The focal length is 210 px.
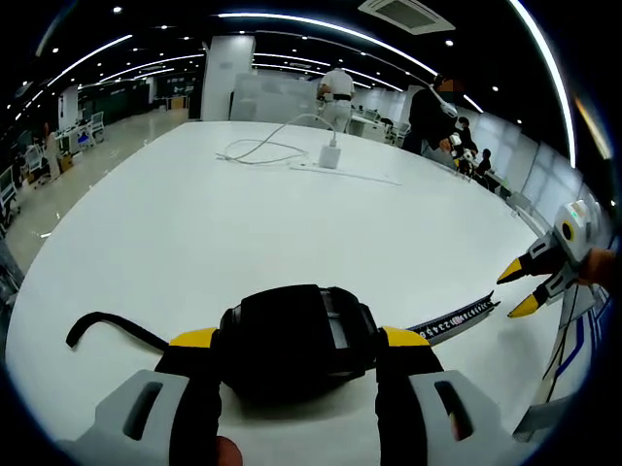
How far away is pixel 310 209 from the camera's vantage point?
302mm

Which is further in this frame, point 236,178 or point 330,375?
point 236,178

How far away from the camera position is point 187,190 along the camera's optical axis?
0.938 feet

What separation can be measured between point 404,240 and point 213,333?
0.931 ft

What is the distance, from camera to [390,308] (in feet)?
0.615

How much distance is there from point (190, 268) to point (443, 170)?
1.243m

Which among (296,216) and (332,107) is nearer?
(296,216)

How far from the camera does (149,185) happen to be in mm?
282

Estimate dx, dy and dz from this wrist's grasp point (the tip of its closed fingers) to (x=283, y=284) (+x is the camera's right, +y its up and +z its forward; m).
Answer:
(-0.024, 0.012, 0.074)

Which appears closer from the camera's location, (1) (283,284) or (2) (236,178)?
(1) (283,284)

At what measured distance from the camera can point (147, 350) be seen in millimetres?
105

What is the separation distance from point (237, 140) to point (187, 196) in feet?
1.156

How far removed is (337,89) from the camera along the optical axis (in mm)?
2131

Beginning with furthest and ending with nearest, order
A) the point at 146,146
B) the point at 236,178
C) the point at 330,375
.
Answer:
the point at 146,146, the point at 236,178, the point at 330,375

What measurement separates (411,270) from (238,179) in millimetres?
311

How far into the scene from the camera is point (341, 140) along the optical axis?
0.780 meters

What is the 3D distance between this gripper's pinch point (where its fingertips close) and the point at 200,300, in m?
0.104

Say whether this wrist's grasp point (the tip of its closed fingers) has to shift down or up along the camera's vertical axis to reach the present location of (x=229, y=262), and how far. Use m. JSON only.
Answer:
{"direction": "up", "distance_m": 0.032}

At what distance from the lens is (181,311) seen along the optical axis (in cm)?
14.4

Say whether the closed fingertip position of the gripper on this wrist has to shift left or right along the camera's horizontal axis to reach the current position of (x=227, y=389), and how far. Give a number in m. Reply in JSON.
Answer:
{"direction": "left", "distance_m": 0.057}

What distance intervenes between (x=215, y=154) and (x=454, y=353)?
557 mm

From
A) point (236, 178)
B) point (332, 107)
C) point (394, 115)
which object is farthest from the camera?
point (394, 115)

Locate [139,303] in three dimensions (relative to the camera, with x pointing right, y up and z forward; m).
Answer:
(-0.151, -0.061, 0.134)

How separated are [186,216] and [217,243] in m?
0.071

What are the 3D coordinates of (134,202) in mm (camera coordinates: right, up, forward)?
(-271, 53, 240)

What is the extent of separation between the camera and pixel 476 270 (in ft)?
0.870

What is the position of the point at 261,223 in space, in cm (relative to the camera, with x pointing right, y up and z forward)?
(-5.5, 1.5, 25.6)
